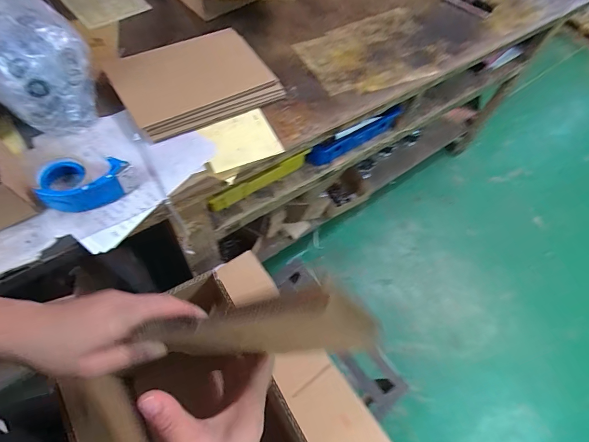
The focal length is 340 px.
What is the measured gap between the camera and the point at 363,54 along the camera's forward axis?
926 mm

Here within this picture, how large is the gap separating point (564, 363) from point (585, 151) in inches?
46.70

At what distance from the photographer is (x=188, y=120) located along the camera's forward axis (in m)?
0.726

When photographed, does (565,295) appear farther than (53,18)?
Yes

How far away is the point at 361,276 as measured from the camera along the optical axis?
4.837 ft

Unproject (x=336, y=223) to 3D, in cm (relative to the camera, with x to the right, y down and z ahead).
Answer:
(19.5, 1.2, 158.8)

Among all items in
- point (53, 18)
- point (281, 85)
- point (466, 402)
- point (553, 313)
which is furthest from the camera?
point (553, 313)

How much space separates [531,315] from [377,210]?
0.795 metres

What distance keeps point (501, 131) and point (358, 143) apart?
1281mm

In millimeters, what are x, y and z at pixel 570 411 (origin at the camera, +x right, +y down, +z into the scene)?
(1067, 734, 1308)

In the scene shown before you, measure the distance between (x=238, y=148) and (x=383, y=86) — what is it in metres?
0.426

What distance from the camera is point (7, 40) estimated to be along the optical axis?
59.6 cm

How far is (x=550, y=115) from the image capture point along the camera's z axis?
193.1cm

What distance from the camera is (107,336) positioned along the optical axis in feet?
0.912

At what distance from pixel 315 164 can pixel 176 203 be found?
46.0 centimetres

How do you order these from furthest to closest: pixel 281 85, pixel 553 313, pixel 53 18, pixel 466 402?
pixel 553 313 > pixel 466 402 > pixel 281 85 > pixel 53 18

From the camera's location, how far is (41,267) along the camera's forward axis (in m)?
0.590

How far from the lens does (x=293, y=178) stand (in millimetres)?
971

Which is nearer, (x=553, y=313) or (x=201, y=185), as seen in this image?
(x=201, y=185)

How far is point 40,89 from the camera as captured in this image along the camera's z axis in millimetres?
619

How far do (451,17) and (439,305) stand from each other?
1.035 m

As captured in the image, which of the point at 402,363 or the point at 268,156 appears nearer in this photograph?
the point at 268,156

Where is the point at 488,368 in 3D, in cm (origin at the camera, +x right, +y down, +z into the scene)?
(76.0, 57.7, 132.8)
